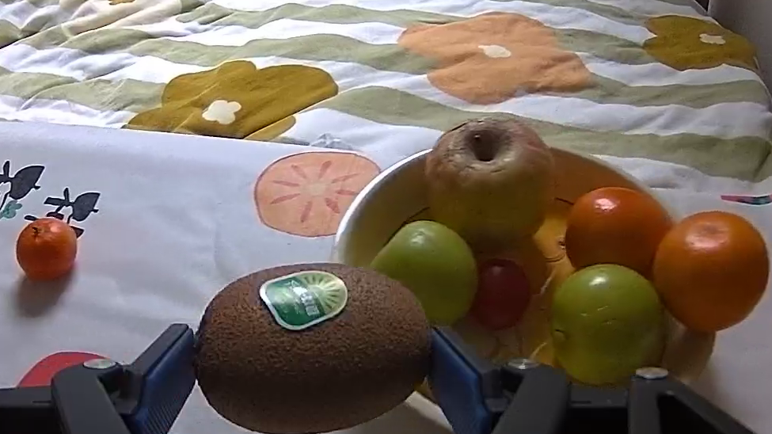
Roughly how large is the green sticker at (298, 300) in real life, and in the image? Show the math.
Physical size ≈ 1.8 cm
Endpoints: (268, 310), (345, 286)
Size in pixels = √((345 - 268)² + (310 - 286)²) = 81 px
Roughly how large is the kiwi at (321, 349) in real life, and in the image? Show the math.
Physical size ≈ 5.2 cm
Endpoints: (197, 349), (429, 349)
Size in pixels = 429 - 197 = 232 px
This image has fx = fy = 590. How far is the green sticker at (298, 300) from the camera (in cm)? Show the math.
Distance = focal length × physical size / size in pixels = 590 × 1.8 / 81 = 13.1 cm
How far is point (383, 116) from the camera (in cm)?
73.6
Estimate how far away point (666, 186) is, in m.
0.594
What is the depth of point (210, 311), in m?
0.134
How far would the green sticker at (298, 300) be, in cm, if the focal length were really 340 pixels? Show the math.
Distance = focal length × physical size / size in pixels = 340 × 1.8 / 81 = 7.6 cm
